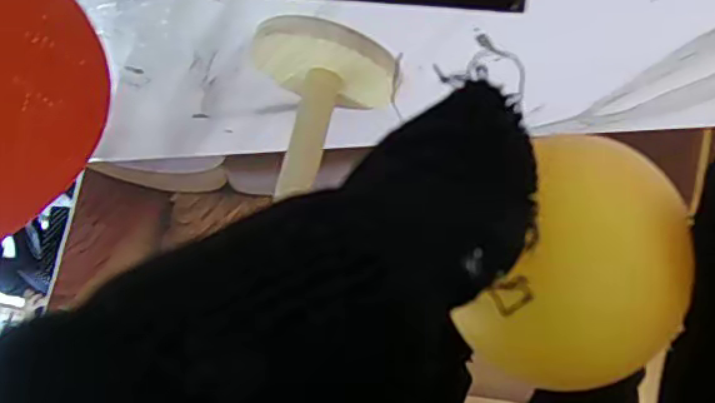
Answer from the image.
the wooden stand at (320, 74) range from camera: 17 inches
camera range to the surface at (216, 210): 36 inches
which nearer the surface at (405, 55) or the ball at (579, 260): The ball at (579, 260)
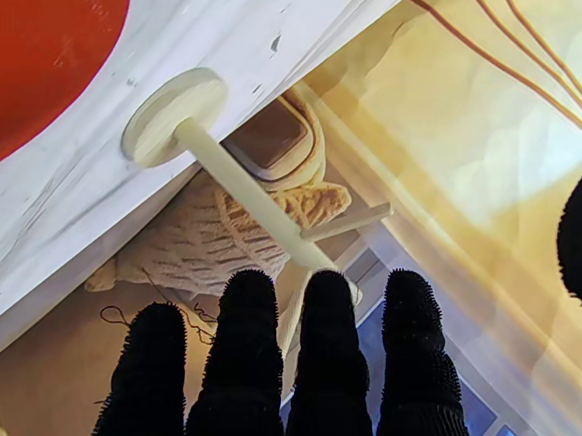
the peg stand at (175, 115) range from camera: 12 inches
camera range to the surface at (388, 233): 22 inches
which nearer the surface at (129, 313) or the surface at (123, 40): The surface at (123, 40)
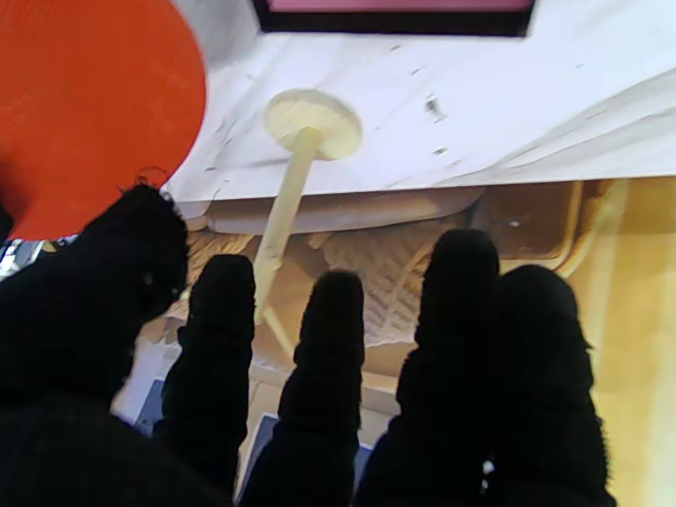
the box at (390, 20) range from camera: 9 inches
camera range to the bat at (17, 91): 8 inches
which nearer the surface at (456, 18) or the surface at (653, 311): The surface at (456, 18)
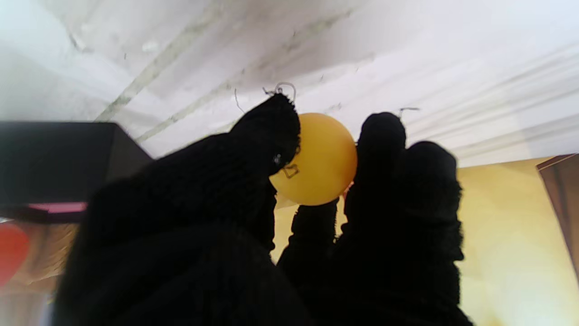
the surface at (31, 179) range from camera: 8 inches
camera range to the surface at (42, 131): 9 inches
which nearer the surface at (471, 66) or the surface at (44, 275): The surface at (471, 66)
